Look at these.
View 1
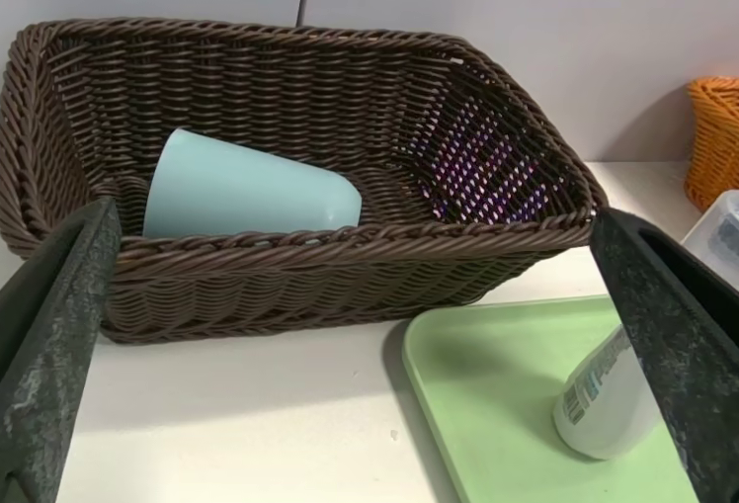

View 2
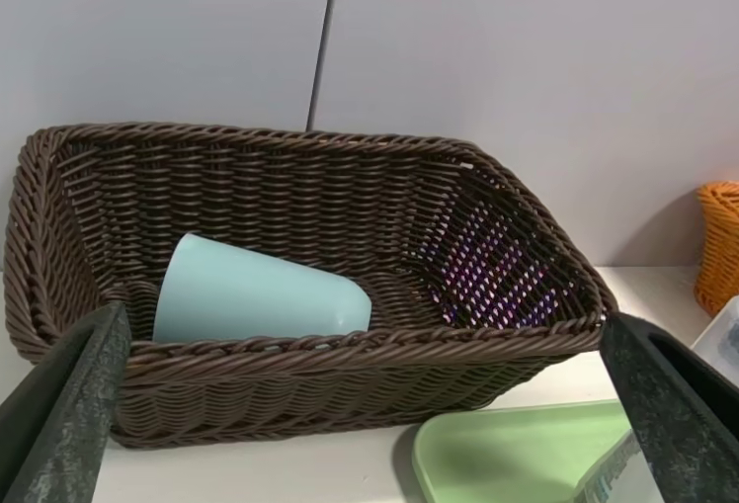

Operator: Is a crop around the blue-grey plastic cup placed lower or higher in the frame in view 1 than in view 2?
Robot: higher
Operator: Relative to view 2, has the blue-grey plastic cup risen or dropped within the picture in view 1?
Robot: risen
